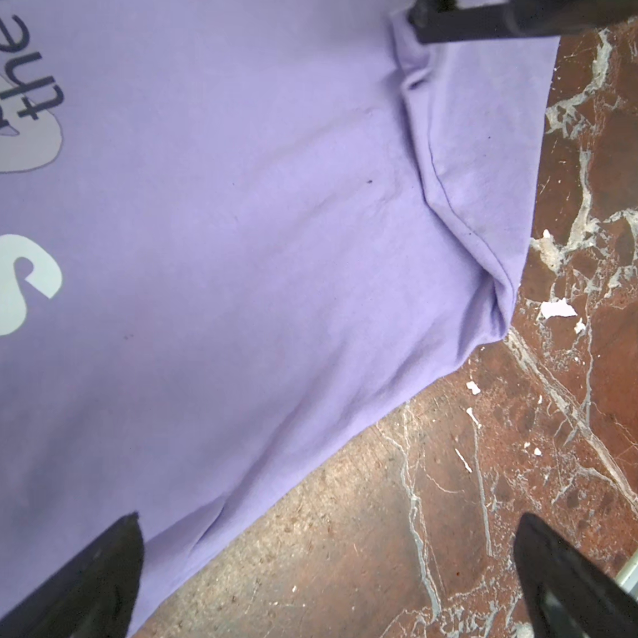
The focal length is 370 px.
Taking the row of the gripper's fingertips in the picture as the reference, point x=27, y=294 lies above it.
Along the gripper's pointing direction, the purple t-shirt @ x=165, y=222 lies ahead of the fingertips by 4 inches.
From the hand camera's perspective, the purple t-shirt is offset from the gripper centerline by 2 inches up.
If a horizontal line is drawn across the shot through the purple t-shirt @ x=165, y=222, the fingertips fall below it.
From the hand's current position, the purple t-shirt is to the left.
